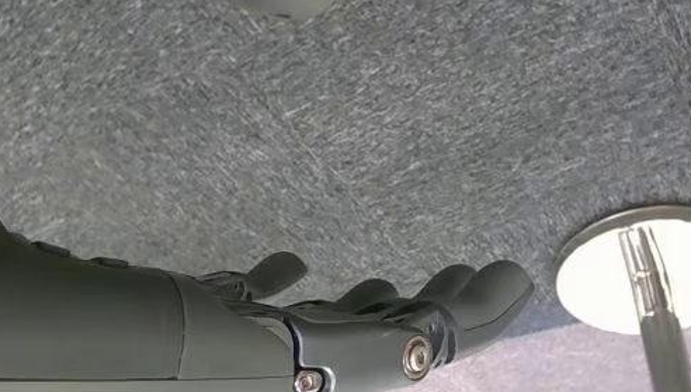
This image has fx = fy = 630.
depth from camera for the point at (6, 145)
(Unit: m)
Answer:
1.125
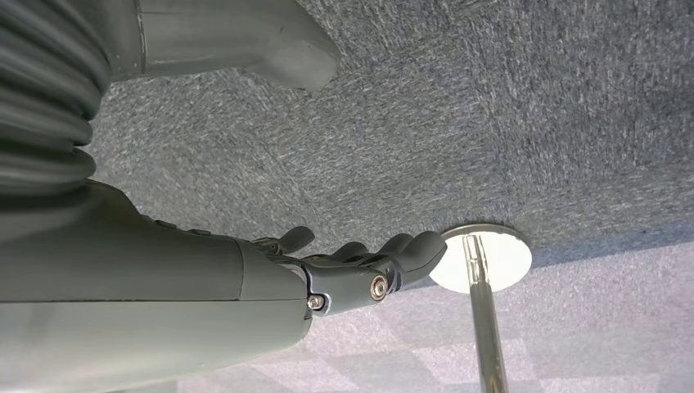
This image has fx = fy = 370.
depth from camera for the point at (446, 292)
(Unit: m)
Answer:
1.207
